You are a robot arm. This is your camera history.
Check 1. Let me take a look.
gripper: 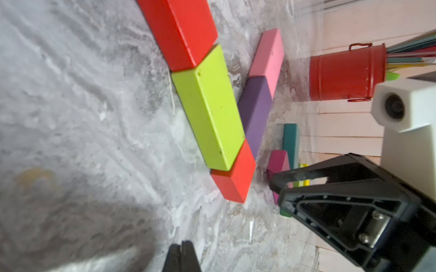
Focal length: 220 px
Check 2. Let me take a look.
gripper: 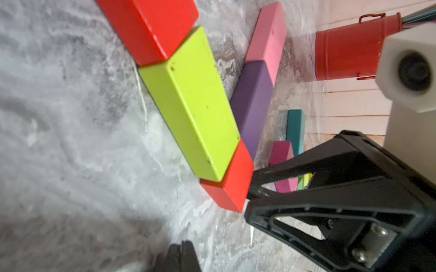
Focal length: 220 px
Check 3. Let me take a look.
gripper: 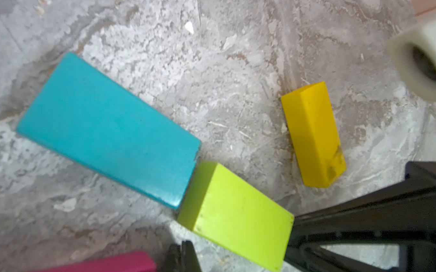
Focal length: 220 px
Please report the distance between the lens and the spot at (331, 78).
19.3 centimeters
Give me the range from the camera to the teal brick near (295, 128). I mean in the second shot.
26.7 centimeters
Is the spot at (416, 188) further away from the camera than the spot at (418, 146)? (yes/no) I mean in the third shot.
no
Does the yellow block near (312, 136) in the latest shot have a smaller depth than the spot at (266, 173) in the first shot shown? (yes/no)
yes
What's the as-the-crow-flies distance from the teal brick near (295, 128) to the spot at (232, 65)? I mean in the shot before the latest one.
14.9 centimeters
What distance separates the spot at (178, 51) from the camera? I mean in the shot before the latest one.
7.3 centimeters
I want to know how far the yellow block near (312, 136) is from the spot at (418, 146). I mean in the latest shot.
24.9 centimeters
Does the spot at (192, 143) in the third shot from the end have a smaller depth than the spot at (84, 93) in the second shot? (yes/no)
no
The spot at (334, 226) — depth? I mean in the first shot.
20.5 centimeters
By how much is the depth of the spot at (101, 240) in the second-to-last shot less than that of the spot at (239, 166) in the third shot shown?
5.8 centimeters
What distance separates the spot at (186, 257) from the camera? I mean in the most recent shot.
8.3 centimeters
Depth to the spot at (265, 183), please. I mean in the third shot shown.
13.7 centimeters
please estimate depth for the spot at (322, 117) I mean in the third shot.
15.0 centimeters
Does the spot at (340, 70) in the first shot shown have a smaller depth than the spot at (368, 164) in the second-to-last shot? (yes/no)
no
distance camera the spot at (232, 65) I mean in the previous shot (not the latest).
14.5 centimeters
